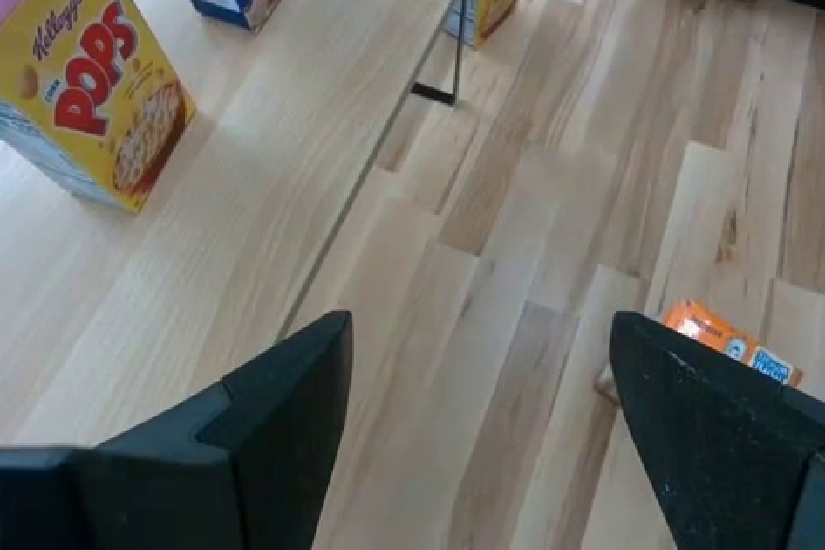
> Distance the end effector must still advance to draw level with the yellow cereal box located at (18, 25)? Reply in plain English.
Along the tool axis, the yellow cereal box located at (18, 25) sits beyond the tool tip by 118 mm.
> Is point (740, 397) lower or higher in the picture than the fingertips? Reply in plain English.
Point (740, 397) is lower in the picture.
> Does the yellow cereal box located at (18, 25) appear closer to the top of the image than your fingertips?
Yes.
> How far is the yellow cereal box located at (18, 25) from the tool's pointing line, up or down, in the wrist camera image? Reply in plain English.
The TCP, moving up or down in the tool frame to center on the yellow cereal box located at (18, 25), needs to go 59 mm up.
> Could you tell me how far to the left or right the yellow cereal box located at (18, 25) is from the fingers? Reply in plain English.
The left/right displacement of the yellow cereal box located at (18, 25) relative to the tool tip is 161 mm to the left.
